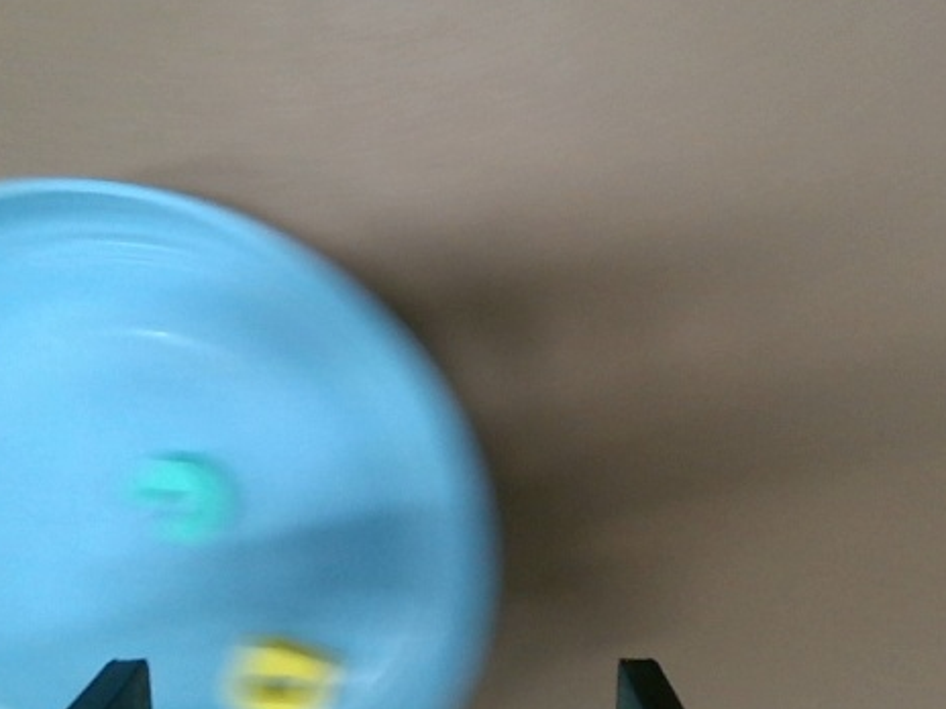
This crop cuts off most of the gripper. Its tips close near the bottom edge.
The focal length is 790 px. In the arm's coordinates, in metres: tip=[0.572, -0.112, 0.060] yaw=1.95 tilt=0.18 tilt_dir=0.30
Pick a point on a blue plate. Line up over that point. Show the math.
Blue plate: pixel (96, 424)
Spot straight below the gripper: (401, 550)
Error right in the picture: about -0.083 m
Error up in the picture: about 0.035 m
Picture right, in the arm's axes = (cos(yaw), sin(yaw)) = (cos(1.95), sin(1.95)) = (-0.370, 0.929)
Picture up, in the arm's axes = (-sin(yaw), cos(yaw)) = (-0.929, -0.370)
Move = error right * picture right + error up * picture up = -0.083 * (-0.370, 0.929) + 0.035 * (-0.929, -0.370) = (-0.002, -0.090) m
Goal = tip + move = (0.572, -0.112) + (-0.002, -0.090) = (0.570, -0.202) m
Length of the move = sqrt((-0.002)^2 + (-0.090)^2) = 0.090 m
Lined up before the move (within 0.02 m)? 0.090 >= 0.02, so no
